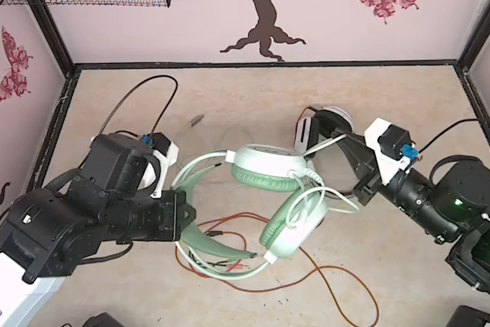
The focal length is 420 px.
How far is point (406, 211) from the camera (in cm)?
56.2
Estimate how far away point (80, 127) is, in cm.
109.6
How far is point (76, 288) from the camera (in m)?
0.84
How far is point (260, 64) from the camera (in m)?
1.26
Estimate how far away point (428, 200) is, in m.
0.54
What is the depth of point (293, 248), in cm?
52.4
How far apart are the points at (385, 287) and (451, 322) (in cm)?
16.6
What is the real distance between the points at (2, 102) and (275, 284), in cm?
72.5
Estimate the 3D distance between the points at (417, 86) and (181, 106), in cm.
66.9
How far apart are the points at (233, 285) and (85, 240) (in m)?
0.49
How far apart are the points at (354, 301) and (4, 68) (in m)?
0.92
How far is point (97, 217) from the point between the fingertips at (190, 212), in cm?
22.0
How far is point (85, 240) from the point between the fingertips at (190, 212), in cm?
24.3
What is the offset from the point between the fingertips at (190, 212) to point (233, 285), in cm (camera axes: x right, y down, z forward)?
6.0, 19.6, 18.7
